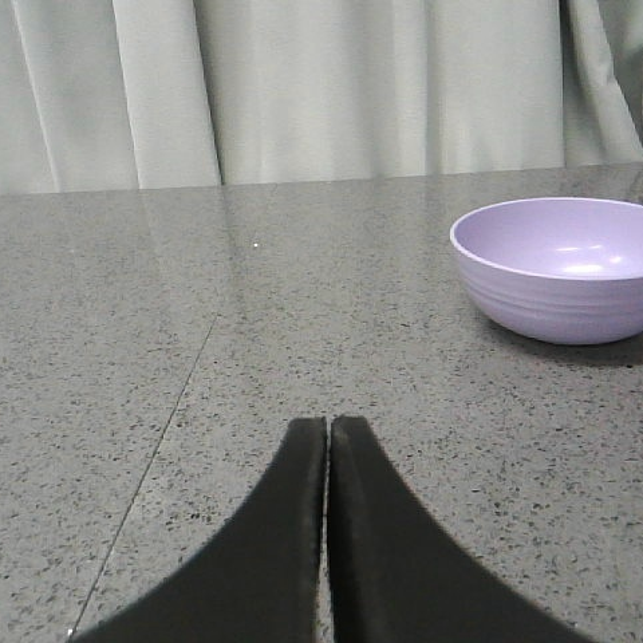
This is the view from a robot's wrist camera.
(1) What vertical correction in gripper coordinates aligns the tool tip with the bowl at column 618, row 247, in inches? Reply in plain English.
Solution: The gripper's vertical error to the bowl at column 618, row 247, expressed in its own frame, is 2.2 inches down.
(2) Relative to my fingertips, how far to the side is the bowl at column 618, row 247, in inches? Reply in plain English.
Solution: The lateral offset of the bowl at column 618, row 247 from the gripper fingertips is 7.6 inches right.
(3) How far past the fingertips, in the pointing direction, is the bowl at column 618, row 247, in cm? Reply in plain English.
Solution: The approach-axis offset between the TCP and the bowl at column 618, row 247 is 31.5 centimetres.
